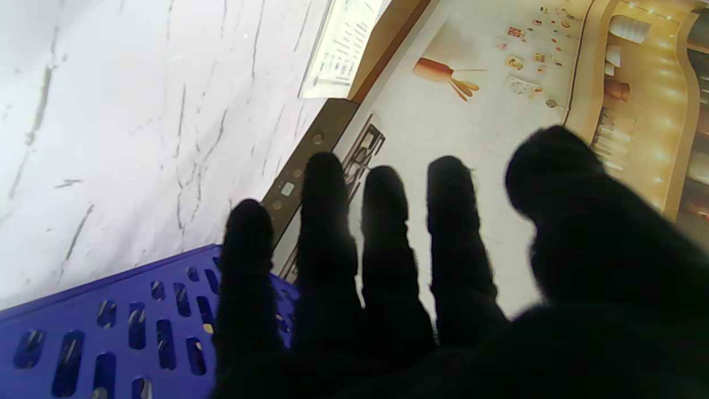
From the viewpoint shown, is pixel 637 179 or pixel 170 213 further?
pixel 637 179

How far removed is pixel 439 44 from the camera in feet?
2.19

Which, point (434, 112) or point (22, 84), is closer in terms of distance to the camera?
point (22, 84)

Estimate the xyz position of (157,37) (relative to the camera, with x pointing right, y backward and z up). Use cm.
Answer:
(-11.0, -16.7, 9.0)

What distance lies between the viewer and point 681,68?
0.61 m

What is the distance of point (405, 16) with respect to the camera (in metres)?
0.67

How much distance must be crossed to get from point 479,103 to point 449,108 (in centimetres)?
6.0

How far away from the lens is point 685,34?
2.088 ft

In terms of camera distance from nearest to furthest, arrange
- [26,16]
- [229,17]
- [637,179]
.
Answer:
1. [26,16]
2. [229,17]
3. [637,179]

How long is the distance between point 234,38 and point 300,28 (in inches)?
4.07

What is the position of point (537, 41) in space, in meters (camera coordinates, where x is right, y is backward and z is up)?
(0.392, -0.662, 0.339)

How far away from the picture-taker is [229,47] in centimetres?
22.5

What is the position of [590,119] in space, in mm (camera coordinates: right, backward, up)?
(449, -588, 152)

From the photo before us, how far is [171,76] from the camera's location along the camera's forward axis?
0.19 metres

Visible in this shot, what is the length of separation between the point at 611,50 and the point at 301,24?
27.23 inches

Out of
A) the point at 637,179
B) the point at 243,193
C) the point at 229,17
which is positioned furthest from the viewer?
the point at 637,179

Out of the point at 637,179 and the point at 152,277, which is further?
the point at 637,179

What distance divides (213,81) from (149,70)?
59mm

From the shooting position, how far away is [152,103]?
0.613 feet

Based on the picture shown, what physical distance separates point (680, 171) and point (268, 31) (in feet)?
2.30

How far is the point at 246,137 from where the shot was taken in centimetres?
31.9

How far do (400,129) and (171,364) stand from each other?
53.2cm

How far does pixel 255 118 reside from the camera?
31.5 cm
